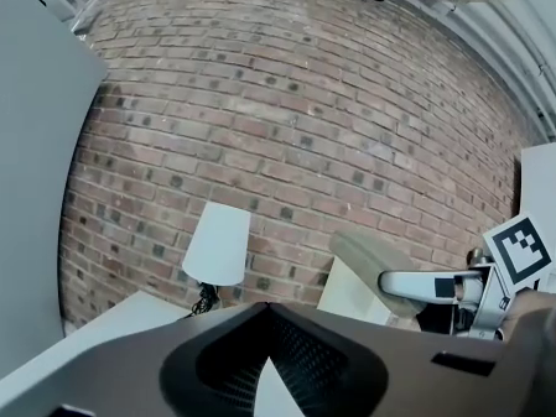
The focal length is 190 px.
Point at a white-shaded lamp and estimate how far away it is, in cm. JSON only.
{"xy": [216, 257], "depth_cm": 40.6}
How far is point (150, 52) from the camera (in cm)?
55.4
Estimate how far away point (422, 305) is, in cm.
16.3
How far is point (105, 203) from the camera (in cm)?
56.0
